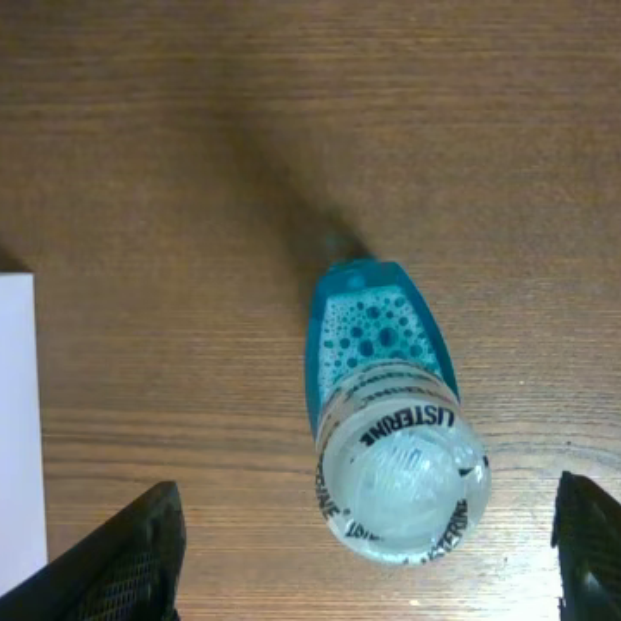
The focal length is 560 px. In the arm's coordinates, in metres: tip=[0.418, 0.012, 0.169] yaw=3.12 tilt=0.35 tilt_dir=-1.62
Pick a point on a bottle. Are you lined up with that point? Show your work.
Bottle: pixel (401, 471)
Going straight down, the gripper lands at: (347, 506)
Gap right in the image: about 0.009 m
Gap up in the image: about 0.006 m
Image right, in the arm's axes = (cos(yaw), sin(yaw)) = (cos(3.12), sin(3.12)) = (-1.000, 0.022)
Image up, in the arm's axes = (-sin(yaw), cos(yaw)) = (-0.022, -1.000)
Move = gap right * image right + gap up * image up = 0.009 * (-1.000, 0.022) + 0.006 * (-0.022, -1.000) = (-0.009, -0.006) m
Target = tip + move = (0.418, 0.012) + (-0.009, -0.006) = (0.409, 0.006) m
Length of the move = sqrt((-0.009)^2 + (-0.006)^2) = 0.011 m
Lined up (within 0.02 m)? 0.011 < 0.02, so yes
